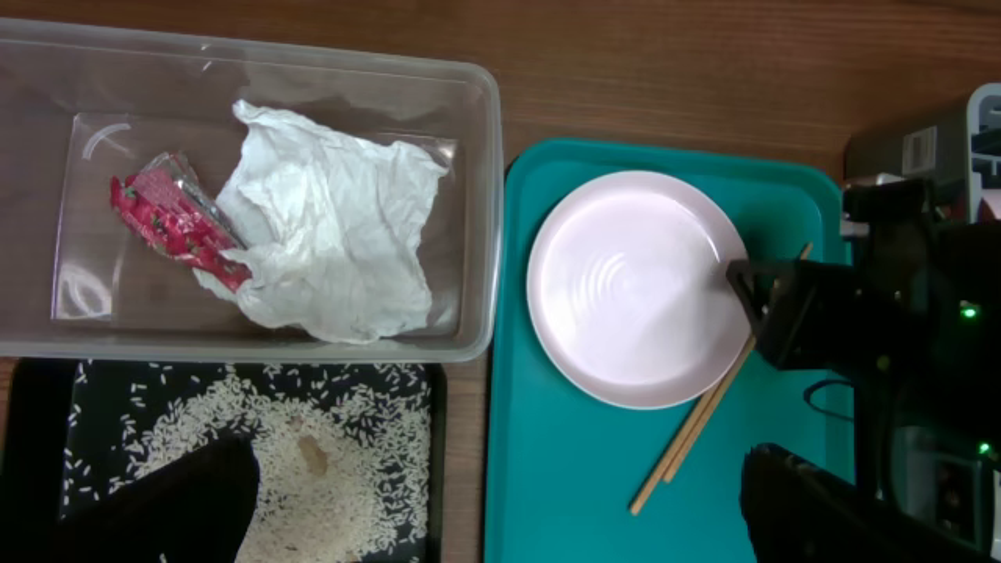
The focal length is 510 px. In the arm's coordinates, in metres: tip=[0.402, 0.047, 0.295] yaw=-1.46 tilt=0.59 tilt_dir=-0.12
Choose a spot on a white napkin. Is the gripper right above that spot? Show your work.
White napkin: pixel (324, 200)
Spot straight below the gripper: (441, 373)
Gap right in the image ≈ -0.090 m
Gap up in the image ≈ 0.126 m
Image right, in the arm's axes = (cos(yaw), sin(yaw)) = (cos(-1.46), sin(-1.46)) = (0.111, -0.994)
Image up, in the arm's axes = (-sin(yaw), cos(yaw)) = (0.994, 0.111)
Move = gap right × image right + gap up × image up = -0.090 × (0.111, -0.994) + 0.126 × (0.994, 0.111) = (0.115, 0.103) m
Target = tip + move = (0.402, 0.047) + (0.115, 0.103) = (0.517, 0.150) m
Length of the move = √(0.115² + 0.103²) = 0.154 m
Lined up (within 0.02 m)? 0.154 ≥ 0.02, so no
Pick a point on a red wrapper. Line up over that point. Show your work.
Red wrapper: pixel (168, 211)
Spot straight below the gripper: (441, 373)
Gap right in the image ≈ -0.189 m
Gap up in the image ≈ 0.110 m
Image right, in the arm's axes = (cos(yaw), sin(yaw)) = (cos(-1.46), sin(-1.46)) = (0.111, -0.994)
Image up, in the arm's axes = (-sin(yaw), cos(yaw)) = (0.994, 0.111)
Move = gap right × image right + gap up × image up = -0.189 × (0.111, -0.994) + 0.110 × (0.994, 0.111) = (0.088, 0.200) m
Target = tip + move = (0.402, 0.047) + (0.088, 0.200) = (0.490, 0.247) m
Length of the move = √(0.088² + 0.200²) = 0.219 m
Already lined up (within 0.02 m)? 0.219 ≥ 0.02, so no
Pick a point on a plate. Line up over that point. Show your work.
Plate: pixel (642, 326)
Spot straight below the gripper: (441, 373)
Gap right in the image ≈ 0.160 m
Gap up in the image ≈ 0.039 m
Image right, in the arm's axes = (cos(yaw), sin(yaw)) = (cos(-1.46), sin(-1.46)) = (0.111, -0.994)
Image up, in the arm's axes = (-sin(yaw), cos(yaw)) = (0.994, 0.111)
Move = gap right × image right + gap up × image up = 0.160 × (0.111, -0.994) + 0.039 × (0.994, 0.111) = (0.057, -0.155) m
Target = tip + move = (0.402, 0.047) + (0.057, -0.155) = (0.459, -0.108) m
Length of the move = √(0.057² + (-0.155)²) = 0.165 m
Already lined up (within 0.02 m)? 0.165 ≥ 0.02, so no
